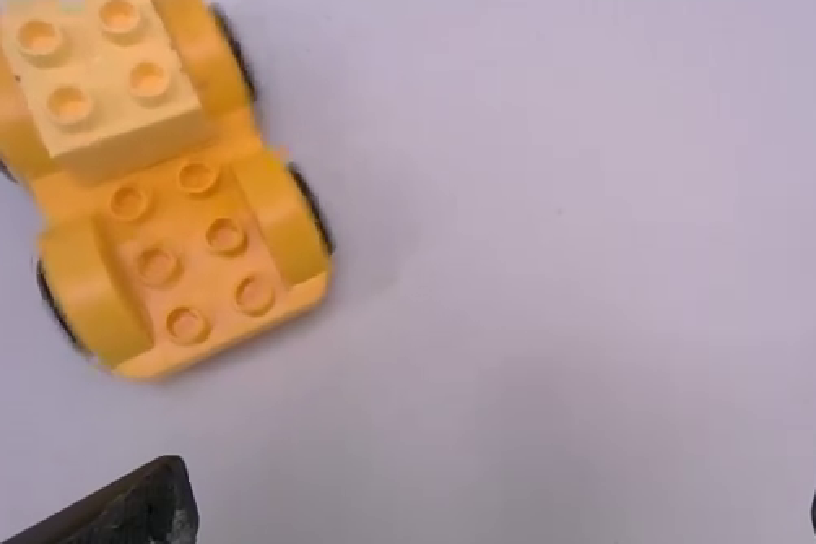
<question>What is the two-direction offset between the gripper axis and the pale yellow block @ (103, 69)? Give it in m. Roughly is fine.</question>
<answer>Move the gripper 0.09 m left and 0.05 m up.</answer>
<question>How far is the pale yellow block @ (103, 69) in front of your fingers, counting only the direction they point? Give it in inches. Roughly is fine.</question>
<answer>Still 3 in.</answer>
